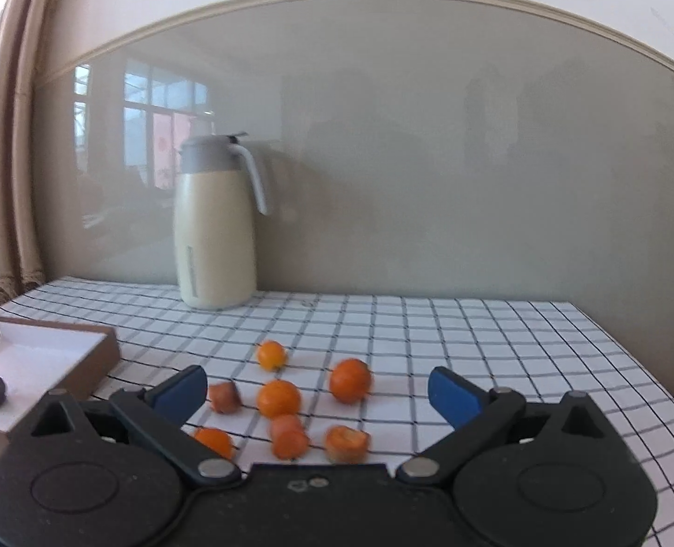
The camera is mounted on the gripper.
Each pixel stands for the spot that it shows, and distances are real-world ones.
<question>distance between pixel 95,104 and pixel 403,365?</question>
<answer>0.819 meters</answer>
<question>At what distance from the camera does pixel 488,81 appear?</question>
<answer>0.484 meters</answer>
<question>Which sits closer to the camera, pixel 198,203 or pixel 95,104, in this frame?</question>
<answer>Pixel 198,203</answer>
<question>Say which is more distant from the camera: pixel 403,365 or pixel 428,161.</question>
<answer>Pixel 428,161</answer>
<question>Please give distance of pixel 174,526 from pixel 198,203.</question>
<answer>0.503 meters</answer>
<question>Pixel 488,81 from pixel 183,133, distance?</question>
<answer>0.557 meters</answer>
